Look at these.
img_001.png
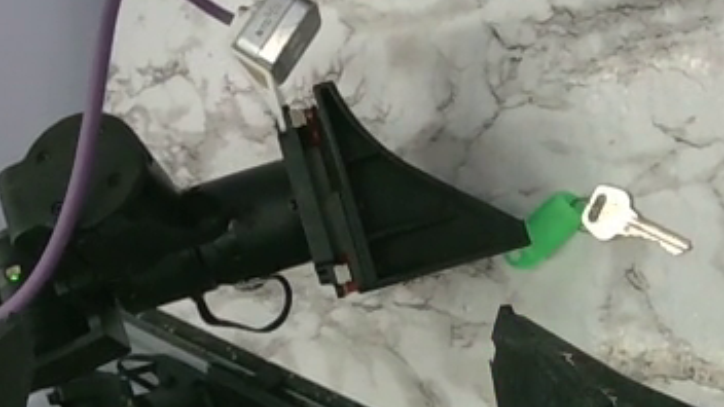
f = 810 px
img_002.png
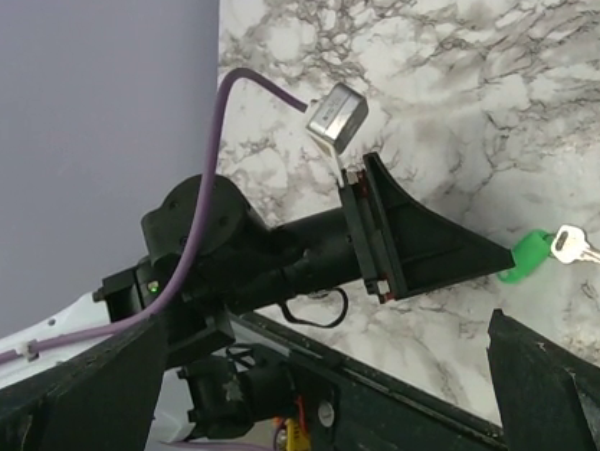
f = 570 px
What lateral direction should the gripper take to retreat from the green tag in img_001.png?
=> left
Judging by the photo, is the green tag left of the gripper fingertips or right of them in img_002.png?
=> right
